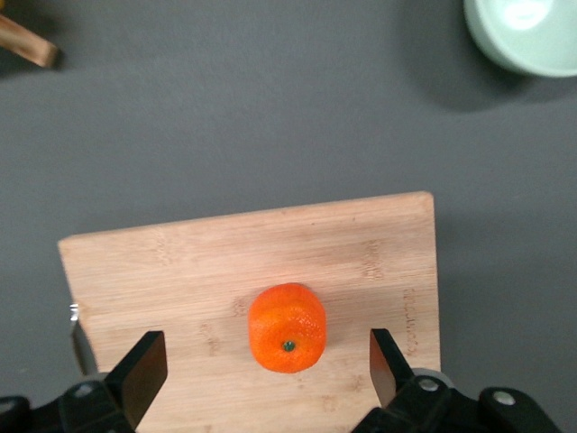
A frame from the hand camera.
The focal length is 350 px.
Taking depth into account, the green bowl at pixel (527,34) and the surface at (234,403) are 41.0 cm apart.
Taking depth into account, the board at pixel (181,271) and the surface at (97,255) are 7.6 cm apart.
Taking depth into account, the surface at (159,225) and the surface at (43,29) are 18.2 cm apart.
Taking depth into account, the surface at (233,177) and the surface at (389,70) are 15.9 cm apart.
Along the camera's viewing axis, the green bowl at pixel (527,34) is 27.2 cm out.
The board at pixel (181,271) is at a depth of 31.1 cm.
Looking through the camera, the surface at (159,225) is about 31.0 cm away.
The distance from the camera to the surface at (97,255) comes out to 30.8 cm.
